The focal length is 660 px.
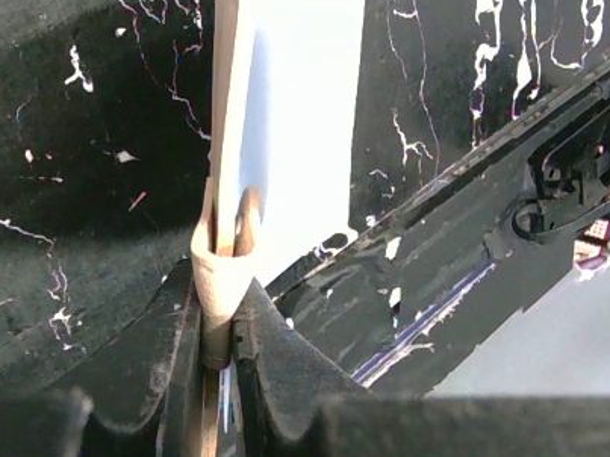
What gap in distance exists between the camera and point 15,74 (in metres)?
0.19

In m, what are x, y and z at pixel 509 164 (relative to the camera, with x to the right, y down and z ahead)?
(0.119, -0.039, 0.402)

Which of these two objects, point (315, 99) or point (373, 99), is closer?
point (315, 99)

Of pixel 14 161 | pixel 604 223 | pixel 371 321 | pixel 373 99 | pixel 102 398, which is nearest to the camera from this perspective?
pixel 102 398

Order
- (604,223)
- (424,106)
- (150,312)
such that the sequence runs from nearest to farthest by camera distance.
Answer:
(150,312) < (424,106) < (604,223)

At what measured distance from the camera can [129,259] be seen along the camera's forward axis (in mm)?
237

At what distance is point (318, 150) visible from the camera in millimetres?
226

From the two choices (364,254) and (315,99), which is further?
(364,254)

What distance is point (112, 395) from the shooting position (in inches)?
2.90

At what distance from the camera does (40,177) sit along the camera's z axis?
203 mm

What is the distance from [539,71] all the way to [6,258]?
1.040ft

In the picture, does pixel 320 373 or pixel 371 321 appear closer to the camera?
pixel 320 373

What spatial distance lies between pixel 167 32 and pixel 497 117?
0.22 meters

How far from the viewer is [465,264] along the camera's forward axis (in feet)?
1.33

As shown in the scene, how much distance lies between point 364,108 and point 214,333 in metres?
0.20

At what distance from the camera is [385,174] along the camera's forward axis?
0.33m

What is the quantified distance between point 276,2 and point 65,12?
0.07 m

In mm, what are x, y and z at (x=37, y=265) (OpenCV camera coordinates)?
(-90, 13, 212)

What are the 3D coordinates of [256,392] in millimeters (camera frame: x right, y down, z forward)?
(-6, 19, 77)

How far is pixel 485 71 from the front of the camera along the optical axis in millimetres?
357

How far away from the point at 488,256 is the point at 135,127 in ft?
0.88

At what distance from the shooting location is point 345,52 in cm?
22.3

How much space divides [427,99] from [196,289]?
0.24 m
